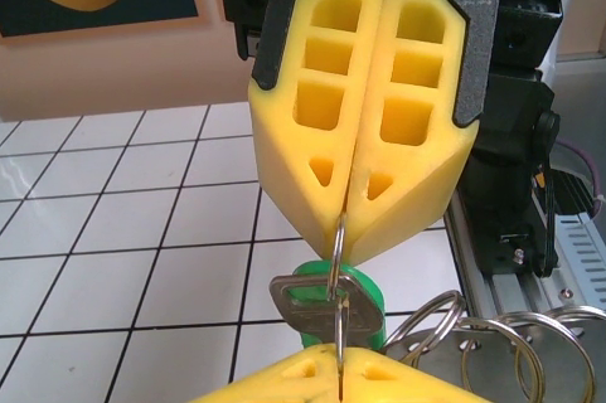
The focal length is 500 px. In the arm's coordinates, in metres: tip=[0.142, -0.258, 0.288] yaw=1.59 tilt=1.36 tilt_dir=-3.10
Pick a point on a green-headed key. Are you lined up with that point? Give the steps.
Green-headed key: at (367, 319)
Spot straight below the gripper: below the image
Offset right in the image ≈ 0.006 m
Offset up in the image ≈ 0.017 m
Image right, in the arm's axes = (cos(yaw), sin(yaw)) = (cos(1.59), sin(1.59)) = (-0.019, 1.000)
Image up, in the arm's axes = (-sin(yaw), cos(yaw)) = (-1.000, -0.019)
Move = offset right × image right + offset up × image up = 0.006 × (-0.019, 1.000) + 0.017 × (-1.000, -0.019) = (-0.017, 0.006) m
Target = tip + move = (0.142, -0.258) + (-0.017, 0.006) = (0.125, -0.252) m
Length of the move = √((-0.017)² + 0.006²) = 0.018 m
Lined up (within 0.02 m)? 0.018 < 0.02, so yes
